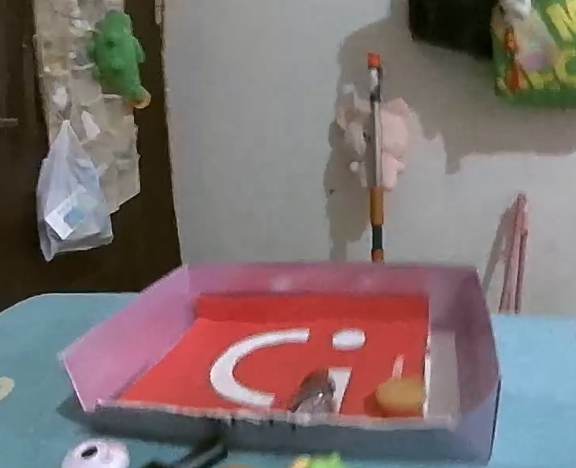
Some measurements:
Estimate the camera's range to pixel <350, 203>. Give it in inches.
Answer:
54.1 in
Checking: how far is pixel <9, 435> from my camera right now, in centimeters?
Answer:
35.2 cm
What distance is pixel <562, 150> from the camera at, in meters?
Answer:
1.121 m
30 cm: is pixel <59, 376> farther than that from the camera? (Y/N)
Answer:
Y
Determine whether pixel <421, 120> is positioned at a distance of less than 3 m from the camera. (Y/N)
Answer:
Y
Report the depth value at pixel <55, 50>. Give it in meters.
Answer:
1.017 m
